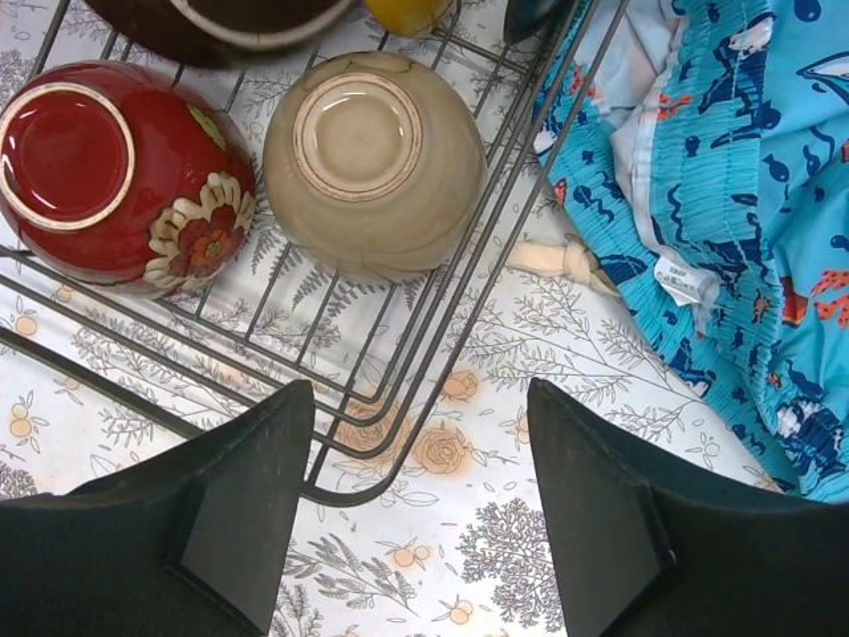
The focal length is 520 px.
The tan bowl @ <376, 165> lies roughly 10.6 centimeters from the fingertips.
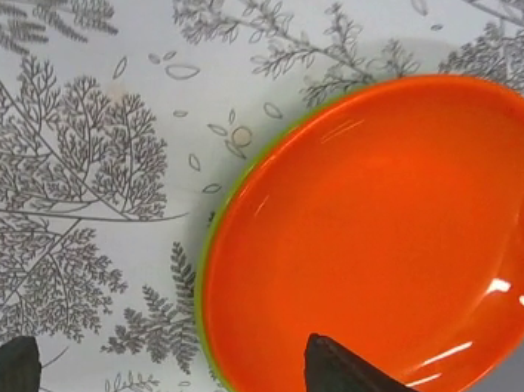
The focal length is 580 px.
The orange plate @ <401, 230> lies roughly 12.2 centimeters from the fingertips.
